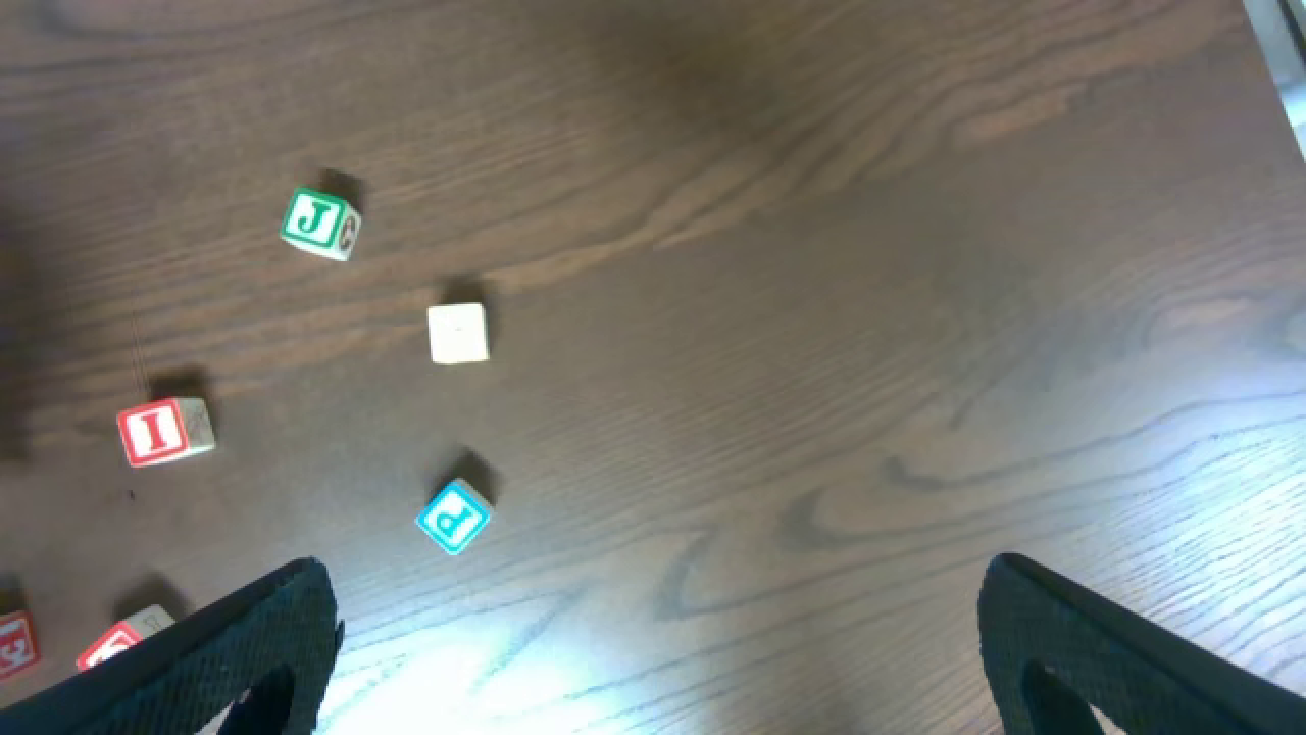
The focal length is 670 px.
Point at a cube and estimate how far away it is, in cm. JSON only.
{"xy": [456, 517], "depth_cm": 36.9}
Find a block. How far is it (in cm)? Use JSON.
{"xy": [166, 427], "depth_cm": 35.0}
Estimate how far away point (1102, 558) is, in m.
0.458
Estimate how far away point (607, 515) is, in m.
0.411
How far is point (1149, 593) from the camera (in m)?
0.461
